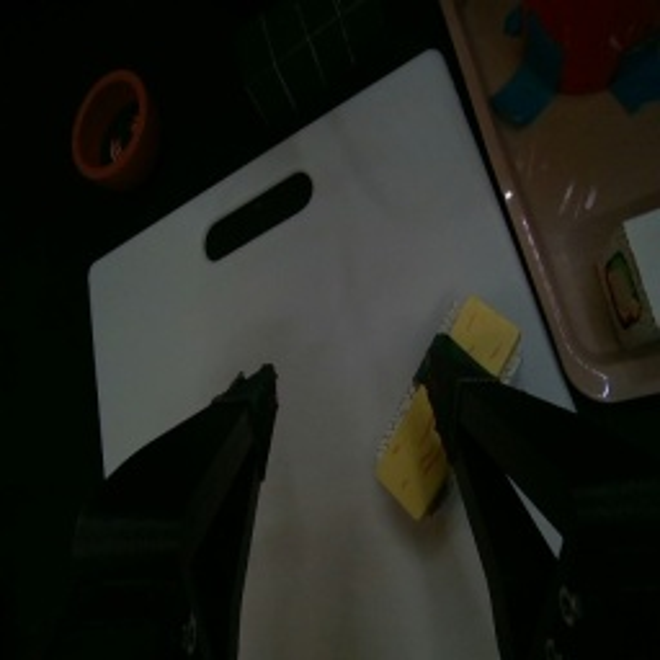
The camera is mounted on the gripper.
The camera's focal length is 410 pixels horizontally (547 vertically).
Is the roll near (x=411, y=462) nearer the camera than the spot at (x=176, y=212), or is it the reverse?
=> The roll near (x=411, y=462).
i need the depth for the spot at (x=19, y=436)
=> 292 mm.
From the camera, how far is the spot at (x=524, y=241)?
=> 204 mm.
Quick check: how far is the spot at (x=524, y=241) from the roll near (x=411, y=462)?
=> 104 mm.
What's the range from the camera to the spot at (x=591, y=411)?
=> 189 mm.
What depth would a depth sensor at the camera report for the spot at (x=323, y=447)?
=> 222 mm.
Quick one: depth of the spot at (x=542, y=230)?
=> 208 mm.
